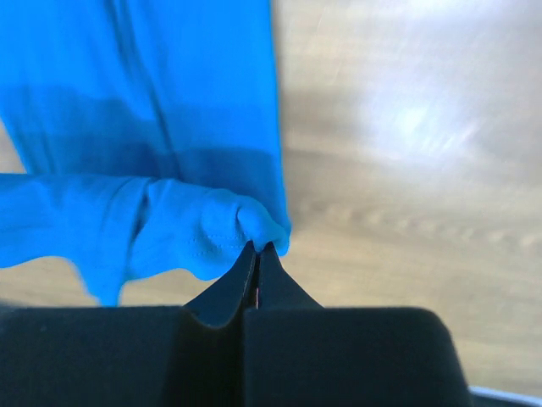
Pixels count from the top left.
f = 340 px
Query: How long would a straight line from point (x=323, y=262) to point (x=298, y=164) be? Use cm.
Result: 8.9
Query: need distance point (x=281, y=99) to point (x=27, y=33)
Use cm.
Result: 14.9
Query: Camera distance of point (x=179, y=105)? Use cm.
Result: 19.6
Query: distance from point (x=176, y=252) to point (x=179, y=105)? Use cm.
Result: 8.9
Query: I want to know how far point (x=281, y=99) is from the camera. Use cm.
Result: 20.0
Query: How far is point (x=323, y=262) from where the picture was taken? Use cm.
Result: 26.9
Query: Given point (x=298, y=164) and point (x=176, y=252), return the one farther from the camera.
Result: point (x=298, y=164)
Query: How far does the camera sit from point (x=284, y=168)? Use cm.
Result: 22.6
